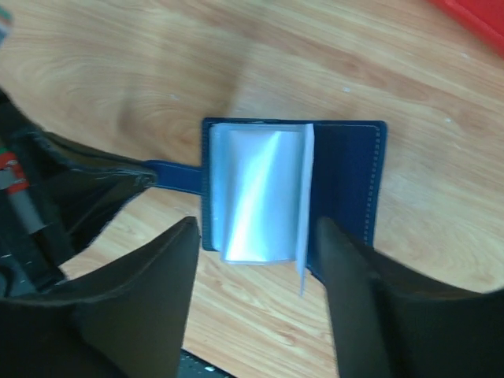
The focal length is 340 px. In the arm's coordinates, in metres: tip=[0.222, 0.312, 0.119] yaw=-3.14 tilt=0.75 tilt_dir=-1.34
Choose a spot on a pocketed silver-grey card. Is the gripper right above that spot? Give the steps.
Pocketed silver-grey card: at (261, 164)
Going straight down, the gripper lands at: (277, 195)
Offset right in the picture ≈ -0.011 m
Offset up in the picture ≈ 0.021 m
Picture right, in the arm's axes = (cos(yaw), sin(yaw)) = (cos(-3.14), sin(-3.14)) = (-1.000, -0.002)
Picture up, in the arm's axes = (-sin(yaw), cos(yaw)) = (0.002, -1.000)
Move = offset right × picture right + offset up × picture up = -0.011 × (-1.000, -0.002) + 0.021 × (0.002, -1.000) = (0.011, -0.021) m
Target = tip + move = (0.222, 0.312) + (0.011, -0.021) = (0.233, 0.291) m
Length of the move = √(0.011² + (-0.021)²) = 0.024 m
Lined up (within 0.02 m)? 0.024 ≥ 0.02, so no
